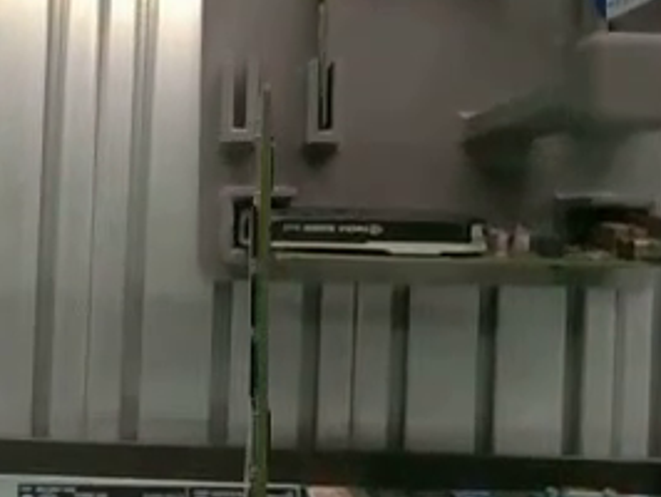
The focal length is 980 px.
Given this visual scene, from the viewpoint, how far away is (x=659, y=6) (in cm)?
37.7

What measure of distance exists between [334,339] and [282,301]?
2.9 cm

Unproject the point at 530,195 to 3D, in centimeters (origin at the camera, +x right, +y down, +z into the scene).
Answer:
(8.7, -2.4, 44.9)

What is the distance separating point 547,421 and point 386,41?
0.185m

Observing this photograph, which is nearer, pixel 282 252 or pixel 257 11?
pixel 282 252

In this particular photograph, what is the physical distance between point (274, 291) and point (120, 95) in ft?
0.366

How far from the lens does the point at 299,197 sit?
43.0 centimetres

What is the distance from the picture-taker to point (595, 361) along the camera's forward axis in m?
0.460

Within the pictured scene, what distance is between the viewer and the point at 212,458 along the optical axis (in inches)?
16.53

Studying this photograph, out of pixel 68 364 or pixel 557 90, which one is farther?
pixel 68 364

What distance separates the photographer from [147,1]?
431 mm

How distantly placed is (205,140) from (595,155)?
0.175 metres

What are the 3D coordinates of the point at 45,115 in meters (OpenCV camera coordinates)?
(-0.127, -0.059, 0.424)

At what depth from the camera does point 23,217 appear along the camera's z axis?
16.61 inches

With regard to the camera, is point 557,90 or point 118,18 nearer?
point 557,90

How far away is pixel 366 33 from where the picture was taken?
437 millimetres

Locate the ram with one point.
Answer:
[264, 339]

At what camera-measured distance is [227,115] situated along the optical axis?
16.22 inches
